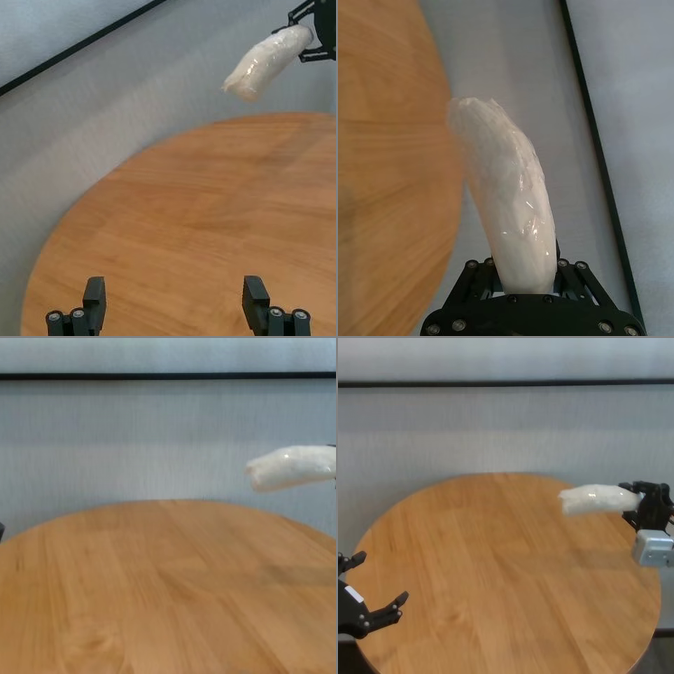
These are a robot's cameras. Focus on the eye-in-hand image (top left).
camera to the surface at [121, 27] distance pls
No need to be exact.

About 0.67 meters

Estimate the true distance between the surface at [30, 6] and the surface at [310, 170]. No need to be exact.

About 0.49 meters

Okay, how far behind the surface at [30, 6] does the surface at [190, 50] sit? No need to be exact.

About 0.24 meters

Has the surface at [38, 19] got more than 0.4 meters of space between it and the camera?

Yes

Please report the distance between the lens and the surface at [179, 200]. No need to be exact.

About 0.57 meters

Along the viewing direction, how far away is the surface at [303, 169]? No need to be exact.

About 0.53 meters

